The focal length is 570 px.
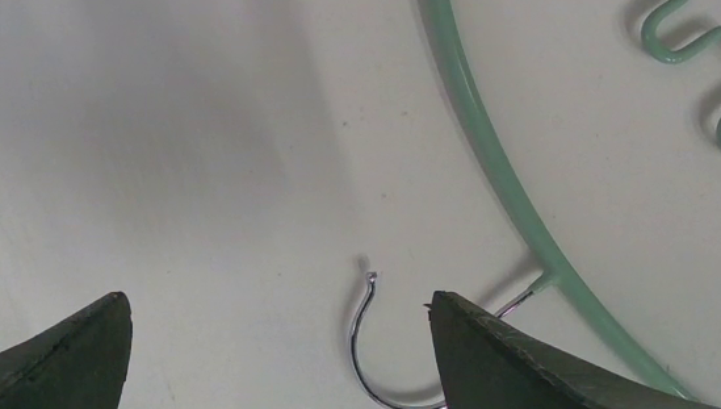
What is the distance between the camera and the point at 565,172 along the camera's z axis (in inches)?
9.04

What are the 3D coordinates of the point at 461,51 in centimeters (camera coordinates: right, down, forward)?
(3.8, -5.9, 22.9)

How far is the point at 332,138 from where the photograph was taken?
216mm

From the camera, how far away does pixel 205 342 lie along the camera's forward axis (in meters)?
0.20

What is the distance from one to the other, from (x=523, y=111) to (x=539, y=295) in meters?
0.07

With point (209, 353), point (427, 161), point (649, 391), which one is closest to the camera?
point (649, 391)

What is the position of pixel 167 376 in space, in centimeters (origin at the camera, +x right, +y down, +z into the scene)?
(-6.9, 6.2, 19.2)

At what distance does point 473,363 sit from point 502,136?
0.13 m

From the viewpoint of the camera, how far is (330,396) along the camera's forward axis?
0.662 feet

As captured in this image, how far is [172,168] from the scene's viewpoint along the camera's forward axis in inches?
8.01

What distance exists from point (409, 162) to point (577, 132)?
6.8 centimetres

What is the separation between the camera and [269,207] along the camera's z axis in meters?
0.21

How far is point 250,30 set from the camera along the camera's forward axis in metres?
0.22

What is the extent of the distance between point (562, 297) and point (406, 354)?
6.3 centimetres

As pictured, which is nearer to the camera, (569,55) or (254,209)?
(254,209)

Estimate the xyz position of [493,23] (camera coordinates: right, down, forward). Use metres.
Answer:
(0.051, -0.071, 0.233)

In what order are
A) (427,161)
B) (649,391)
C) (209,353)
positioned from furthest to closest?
1. (427,161)
2. (209,353)
3. (649,391)

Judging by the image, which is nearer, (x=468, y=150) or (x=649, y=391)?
(x=649, y=391)

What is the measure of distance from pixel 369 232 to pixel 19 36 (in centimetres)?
15.1

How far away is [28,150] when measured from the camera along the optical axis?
195mm

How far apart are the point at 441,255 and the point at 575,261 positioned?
5.2 cm

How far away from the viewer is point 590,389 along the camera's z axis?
0.09 m

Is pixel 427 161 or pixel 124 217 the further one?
pixel 427 161
